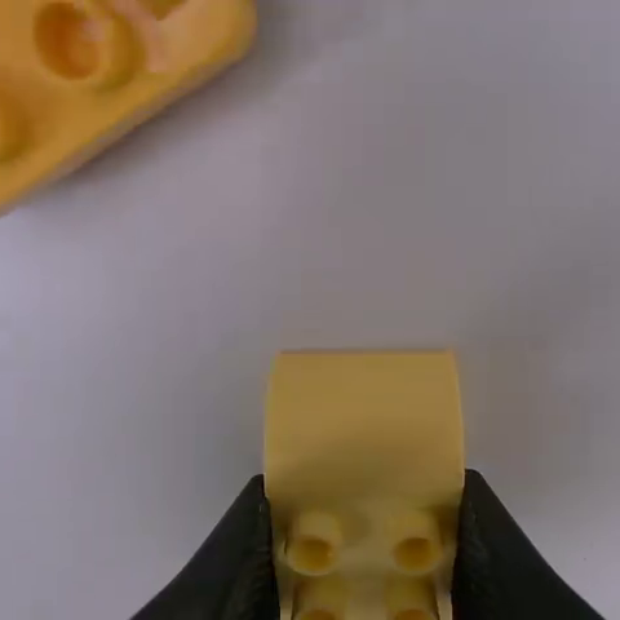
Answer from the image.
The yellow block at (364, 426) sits 2.3 cm from the gripper's fingertips.
